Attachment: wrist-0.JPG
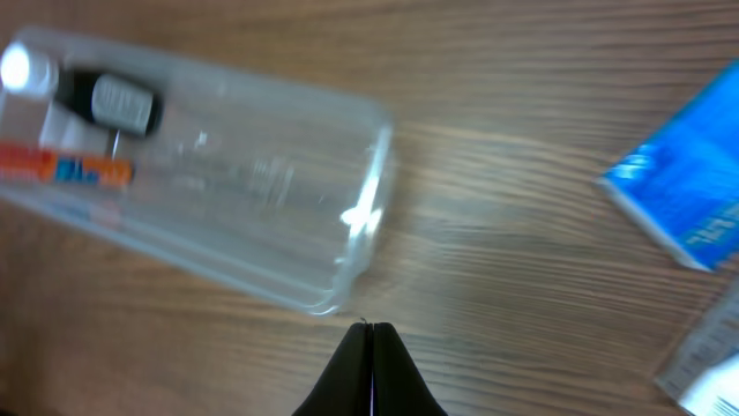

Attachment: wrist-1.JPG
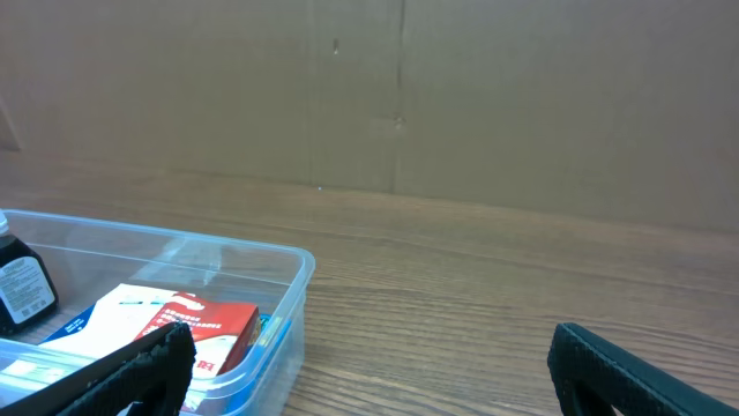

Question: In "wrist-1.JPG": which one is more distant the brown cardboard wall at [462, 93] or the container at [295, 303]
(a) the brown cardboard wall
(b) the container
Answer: (a)

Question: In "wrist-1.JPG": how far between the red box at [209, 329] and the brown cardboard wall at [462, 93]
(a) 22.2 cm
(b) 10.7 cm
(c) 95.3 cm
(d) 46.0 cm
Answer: (d)

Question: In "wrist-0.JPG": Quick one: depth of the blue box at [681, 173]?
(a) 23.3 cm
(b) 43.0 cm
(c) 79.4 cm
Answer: (a)

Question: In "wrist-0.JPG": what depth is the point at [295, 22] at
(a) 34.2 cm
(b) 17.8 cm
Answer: (a)

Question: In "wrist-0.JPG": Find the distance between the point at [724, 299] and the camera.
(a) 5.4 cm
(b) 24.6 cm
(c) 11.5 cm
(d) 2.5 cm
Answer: (b)

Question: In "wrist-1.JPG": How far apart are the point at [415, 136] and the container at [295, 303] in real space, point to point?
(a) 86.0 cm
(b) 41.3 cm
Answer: (b)

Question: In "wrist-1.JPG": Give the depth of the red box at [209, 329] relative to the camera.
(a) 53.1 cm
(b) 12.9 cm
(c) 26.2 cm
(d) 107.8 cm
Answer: (c)

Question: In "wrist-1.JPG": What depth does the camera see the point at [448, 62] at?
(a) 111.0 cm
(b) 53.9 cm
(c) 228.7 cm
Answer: (b)

